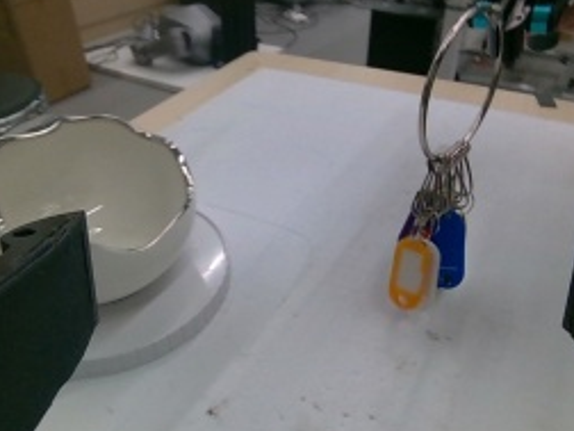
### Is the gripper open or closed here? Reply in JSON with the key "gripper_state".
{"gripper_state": "open"}

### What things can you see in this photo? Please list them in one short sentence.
I can see a white bowl on a round base, a large metal ring with colourful tags, a white tabletop, dark gripper fingers and some background clutter.

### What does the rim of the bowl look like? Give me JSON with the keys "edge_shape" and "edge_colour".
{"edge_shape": "wavy", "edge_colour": "silver"}

### Point (x=30, y=308) or the orange tag seen at (x=413, y=272): which one is farther away from the camera? Answer in JSON.
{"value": "orange tag seen at (x=413, y=272)"}

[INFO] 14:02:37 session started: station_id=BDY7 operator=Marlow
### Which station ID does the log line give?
Station ID BDY7

### Which is the far one, point (x=272, y=400) or point (x=235, y=149)? Answer in JSON.
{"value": "point (x=235, y=149)"}

### how far away is point (x=458, y=261) from the camera in this shot
[centimeters] Answer in JSON.
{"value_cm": 33.4}

